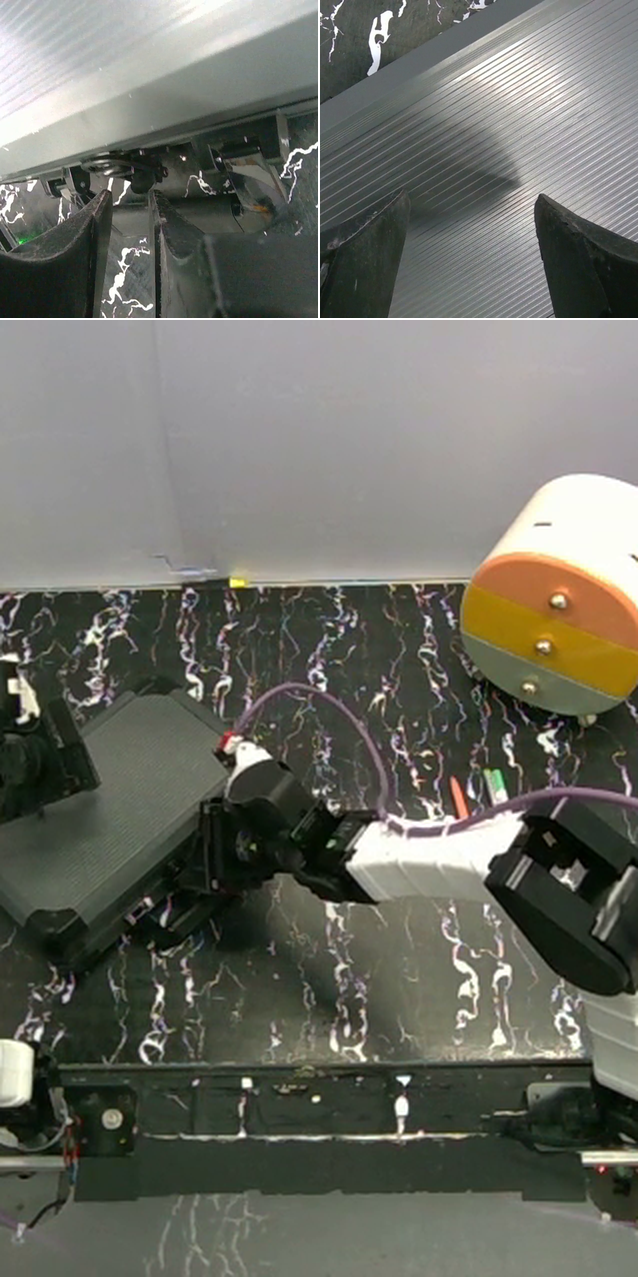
Query: Estimate how far from the lens the small metal latch @ <127, 165> is. (Unit: inches) Return JSON.
Result: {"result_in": 5.5}
Query: Is the gripper's aim off the small metal latch @ <127, 165> by no more than 1.1in? Return JSON.
Result: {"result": true}
